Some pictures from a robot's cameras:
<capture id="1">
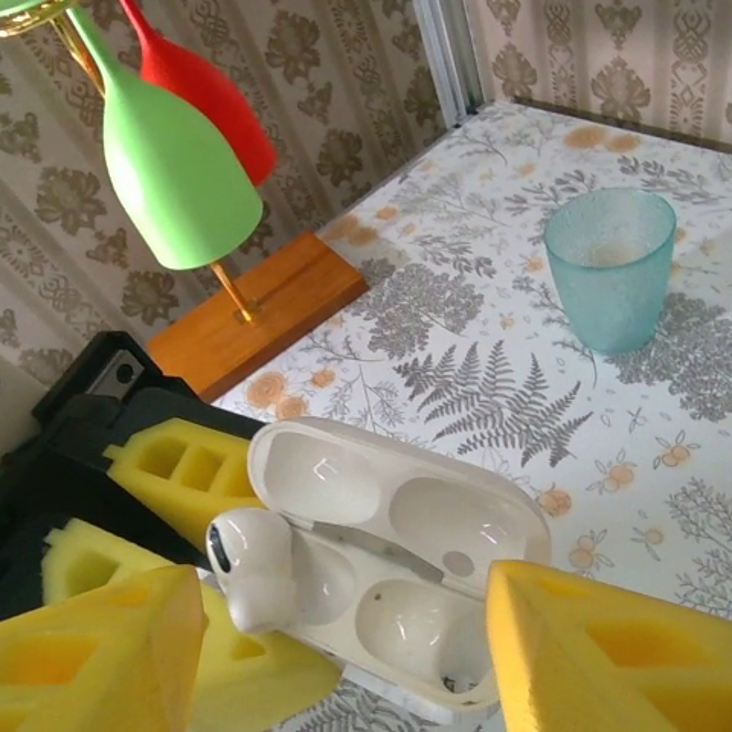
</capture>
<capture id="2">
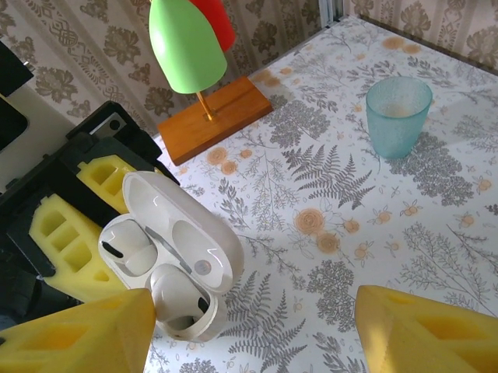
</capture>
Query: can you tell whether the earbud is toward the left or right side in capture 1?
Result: left
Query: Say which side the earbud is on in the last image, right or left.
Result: left
